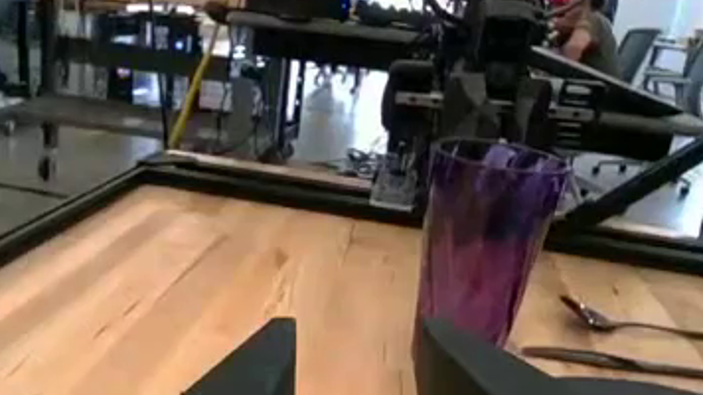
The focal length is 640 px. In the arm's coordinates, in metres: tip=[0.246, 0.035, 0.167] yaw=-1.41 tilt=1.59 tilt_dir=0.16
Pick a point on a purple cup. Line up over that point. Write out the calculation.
Purple cup: pixel (496, 190)
Where the gripper would land: below the image
Gap right in the image ≈ 0.112 m
Gap up in the image ≈ 0.283 m
Image right, in the arm's axes = (cos(yaw), sin(yaw)) = (cos(-1.41), sin(-1.41)) = (0.160, -0.987)
Image up, in the arm's axes = (-sin(yaw), cos(yaw)) = (0.987, 0.160)
Move = gap right · image right + gap up · image up = 0.112 · (0.160, -0.987) + 0.283 · (0.987, 0.160) = (0.297, -0.065) m
Target = tip + move = (0.246, 0.035) + (0.297, -0.065) = (0.543, -0.030) m
Distance to move = √(0.297² + (-0.065)²) = 0.304 m
Lined up already (within 0.02 m)? 0.304 ≥ 0.02, so no
